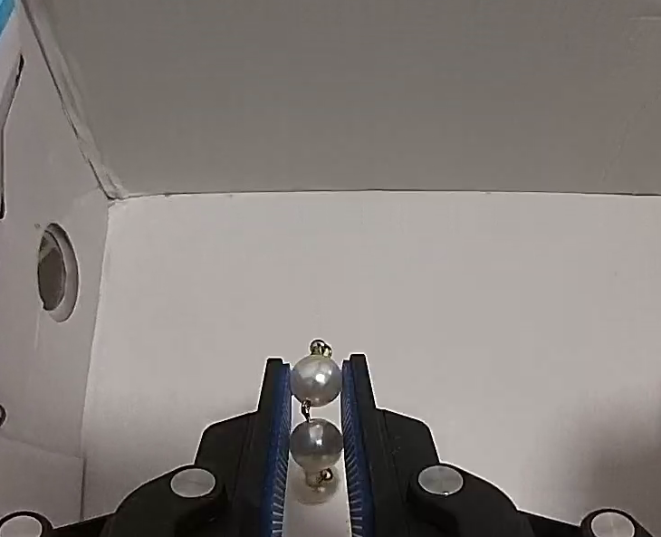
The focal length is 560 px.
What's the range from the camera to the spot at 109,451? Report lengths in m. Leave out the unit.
0.186
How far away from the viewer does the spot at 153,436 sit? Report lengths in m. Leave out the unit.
0.191
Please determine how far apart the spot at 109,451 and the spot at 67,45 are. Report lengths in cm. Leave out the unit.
14.3
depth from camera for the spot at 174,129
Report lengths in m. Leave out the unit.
0.199
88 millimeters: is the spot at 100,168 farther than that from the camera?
yes
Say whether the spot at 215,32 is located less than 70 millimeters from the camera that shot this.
no
